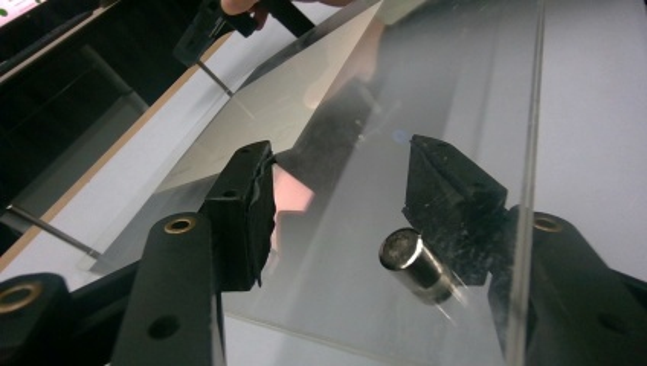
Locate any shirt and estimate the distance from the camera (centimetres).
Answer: I can't find the shirt in this picture.
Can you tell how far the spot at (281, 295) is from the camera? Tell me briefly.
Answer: Around 17.7 cm.
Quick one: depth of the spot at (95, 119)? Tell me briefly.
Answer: Roughly 166.1 cm from the viewpoint.
